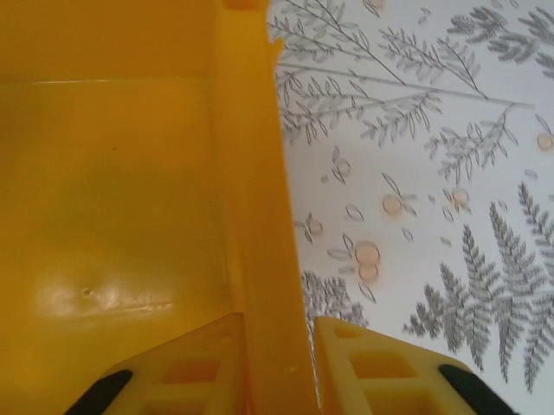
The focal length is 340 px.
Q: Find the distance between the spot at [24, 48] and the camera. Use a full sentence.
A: The distance from the camera to the spot at [24, 48] comes out to 11.1 centimetres.
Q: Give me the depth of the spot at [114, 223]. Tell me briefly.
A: The depth at the spot at [114, 223] is 12.3 centimetres.
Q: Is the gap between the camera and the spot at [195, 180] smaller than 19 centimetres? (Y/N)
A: Y
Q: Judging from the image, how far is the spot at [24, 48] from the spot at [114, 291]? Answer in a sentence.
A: The spot at [24, 48] and the spot at [114, 291] are 8.7 centimetres apart.
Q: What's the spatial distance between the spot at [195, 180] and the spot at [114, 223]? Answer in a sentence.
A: In the real scene, the spot at [195, 180] and the spot at [114, 223] are separated by 3.3 centimetres, point to point.
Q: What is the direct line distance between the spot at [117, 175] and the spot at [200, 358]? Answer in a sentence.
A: The actual distance between the spot at [117, 175] and the spot at [200, 358] is close to 8.3 centimetres.
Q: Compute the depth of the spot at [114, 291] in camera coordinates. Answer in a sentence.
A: From where the picture was taken, the spot at [114, 291] is about 12.1 centimetres away.
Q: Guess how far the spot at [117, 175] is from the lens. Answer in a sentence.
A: The photo places the spot at [117, 175] at a depth of 12.5 centimetres.
